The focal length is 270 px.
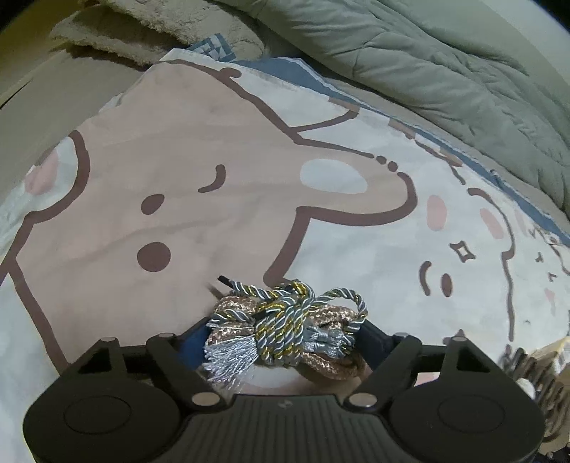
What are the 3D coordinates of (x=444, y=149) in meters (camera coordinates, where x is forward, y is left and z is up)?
(0.296, -0.218, 0.154)

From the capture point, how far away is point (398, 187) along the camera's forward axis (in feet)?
0.81

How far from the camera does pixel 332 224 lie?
21.4 centimetres

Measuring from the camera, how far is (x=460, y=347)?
3.24 inches

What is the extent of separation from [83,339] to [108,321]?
23 mm

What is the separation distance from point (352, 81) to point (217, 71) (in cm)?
28.4

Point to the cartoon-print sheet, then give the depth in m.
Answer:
(214, 178), 0.216 m

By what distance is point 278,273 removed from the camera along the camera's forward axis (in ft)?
0.61

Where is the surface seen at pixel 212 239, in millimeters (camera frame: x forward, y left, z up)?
(189, 53, 16)

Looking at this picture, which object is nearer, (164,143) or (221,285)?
(221,285)

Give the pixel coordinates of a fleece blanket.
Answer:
[160,29]

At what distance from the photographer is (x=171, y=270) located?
171 millimetres

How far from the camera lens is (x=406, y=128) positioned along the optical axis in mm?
290

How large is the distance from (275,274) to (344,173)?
0.420ft

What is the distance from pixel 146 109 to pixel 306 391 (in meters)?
0.29

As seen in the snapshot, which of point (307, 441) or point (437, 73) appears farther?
point (437, 73)

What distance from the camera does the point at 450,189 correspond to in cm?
26.6

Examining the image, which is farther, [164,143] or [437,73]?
[437,73]

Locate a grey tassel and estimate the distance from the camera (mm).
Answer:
[285, 321], 132 mm

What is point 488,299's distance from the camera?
8.26 inches
